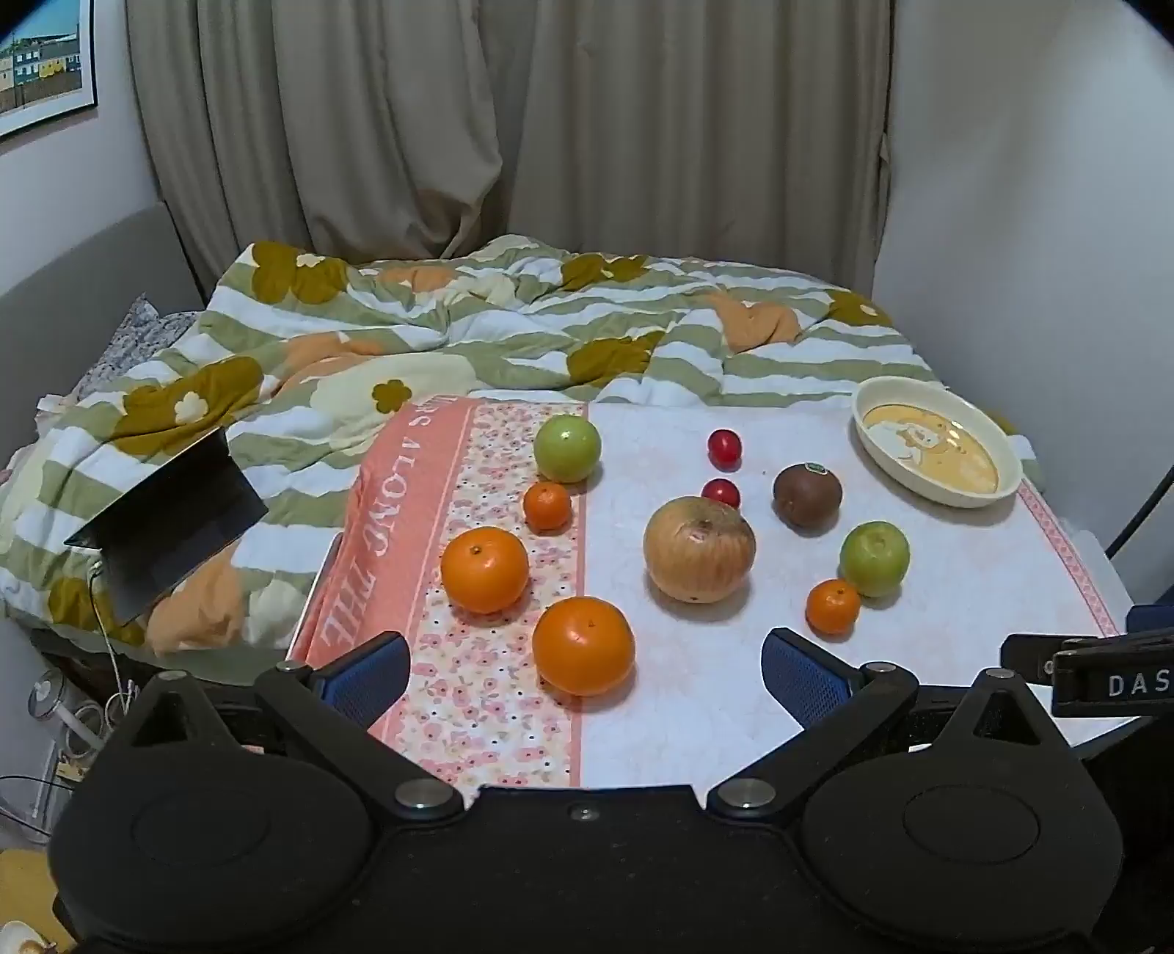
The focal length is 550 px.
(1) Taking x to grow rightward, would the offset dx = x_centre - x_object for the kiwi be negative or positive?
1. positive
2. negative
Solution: 2.
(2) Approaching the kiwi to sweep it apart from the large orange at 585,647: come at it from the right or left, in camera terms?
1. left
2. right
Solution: 1.
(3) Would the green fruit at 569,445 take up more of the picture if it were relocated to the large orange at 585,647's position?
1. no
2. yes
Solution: 2.
